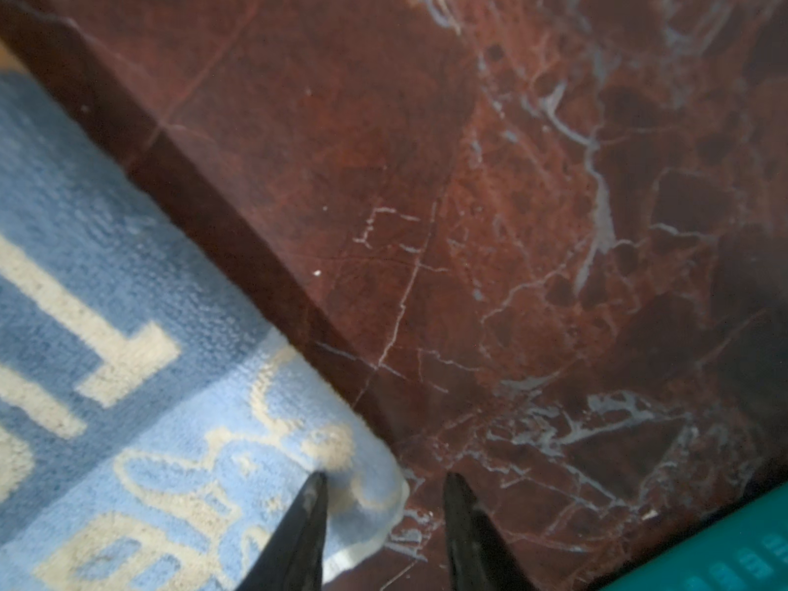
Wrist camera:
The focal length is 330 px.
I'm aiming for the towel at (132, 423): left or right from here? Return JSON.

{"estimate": "left"}

